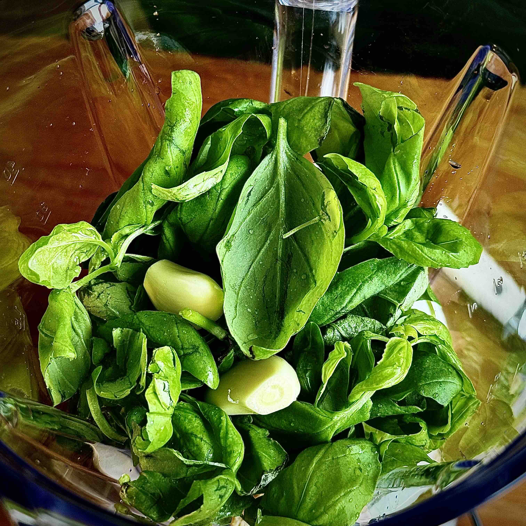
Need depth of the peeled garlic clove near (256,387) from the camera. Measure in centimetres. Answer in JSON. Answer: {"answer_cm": 25.3}
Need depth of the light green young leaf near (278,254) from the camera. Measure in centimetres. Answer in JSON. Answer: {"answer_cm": 26.3}
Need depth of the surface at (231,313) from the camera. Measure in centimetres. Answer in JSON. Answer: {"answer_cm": 25.4}
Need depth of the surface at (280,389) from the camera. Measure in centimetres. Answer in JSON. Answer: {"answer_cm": 25.4}
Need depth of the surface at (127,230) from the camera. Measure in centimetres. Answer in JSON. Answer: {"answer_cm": 26.6}
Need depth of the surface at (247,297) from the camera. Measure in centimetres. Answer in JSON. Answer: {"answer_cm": 25.8}
